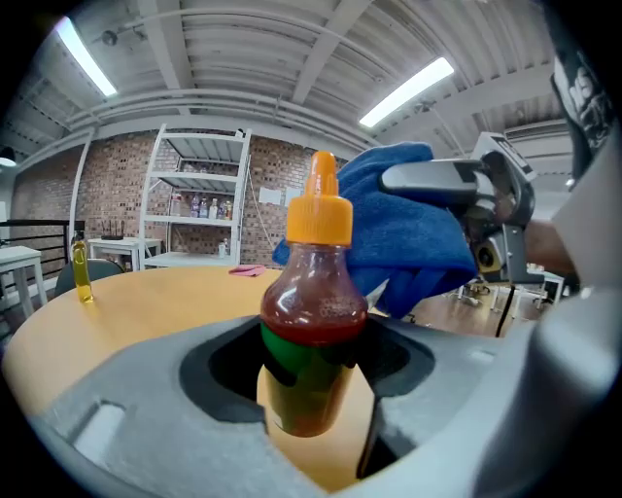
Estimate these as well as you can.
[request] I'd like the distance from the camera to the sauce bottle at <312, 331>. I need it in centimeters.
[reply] 8.1
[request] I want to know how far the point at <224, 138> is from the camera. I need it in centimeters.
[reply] 112.6
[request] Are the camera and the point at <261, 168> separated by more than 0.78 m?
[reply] yes
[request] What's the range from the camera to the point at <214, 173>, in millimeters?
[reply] 1641
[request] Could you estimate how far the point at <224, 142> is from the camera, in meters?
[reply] 1.204
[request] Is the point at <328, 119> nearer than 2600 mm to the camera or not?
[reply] yes
